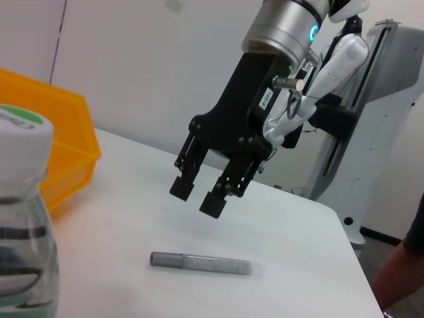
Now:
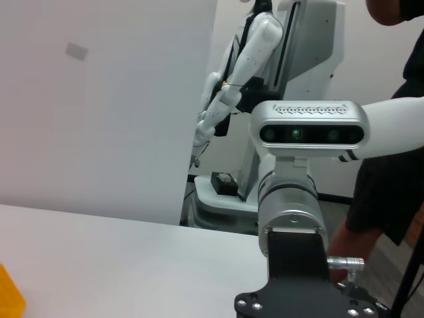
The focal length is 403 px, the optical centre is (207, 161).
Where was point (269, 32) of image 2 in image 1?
[354, 50]
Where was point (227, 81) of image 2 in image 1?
[305, 94]
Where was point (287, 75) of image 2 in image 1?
[367, 97]
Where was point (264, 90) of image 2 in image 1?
[341, 109]
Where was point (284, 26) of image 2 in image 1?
[371, 49]
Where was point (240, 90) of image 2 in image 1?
[315, 103]
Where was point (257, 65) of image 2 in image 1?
[337, 81]
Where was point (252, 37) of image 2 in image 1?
[336, 54]
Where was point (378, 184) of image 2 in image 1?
out of view
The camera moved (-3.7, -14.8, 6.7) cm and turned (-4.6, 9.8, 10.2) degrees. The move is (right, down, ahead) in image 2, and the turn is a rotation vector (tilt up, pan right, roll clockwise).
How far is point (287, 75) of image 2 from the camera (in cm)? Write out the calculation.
Same point in image 1: (367, 97)
Lens distortion: small
Without the rotation = (367, 97) rotated by (4.6, -9.8, -10.2) degrees = (278, 47)
Disparity in y = 47 − 75 = -28 px
Pixels from centre = 47 − 161 = -114 px
Depth = (focal length × move down − pixels from centre × move ahead) ÷ disparity = (403 × (-14.8) − (-114) × 6.7) ÷ (-28) = (-5964.4 − (-763.8)) ÷ (-28) = -5200.6 ÷ (-28) = 185.7 cm
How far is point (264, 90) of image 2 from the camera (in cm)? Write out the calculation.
Same point in image 1: (341, 109)
Lens distortion: small
Without the rotation = (341, 109) rotated by (4.6, -9.8, -10.2) degrees = (256, 62)
Disparity in y = 62 − 90 = -28 px
Pixels from centre = 62 − 161 = -99 px
Depth = (focal length × move down − pixels from centre × move ahead) ÷ disparity = (403 × (-14.8) − (-99) × 6.7) ÷ (-28) = (-5964.4 − (-663.3)) ÷ (-28) = -5301.1 ÷ (-28) = 189.3 cm
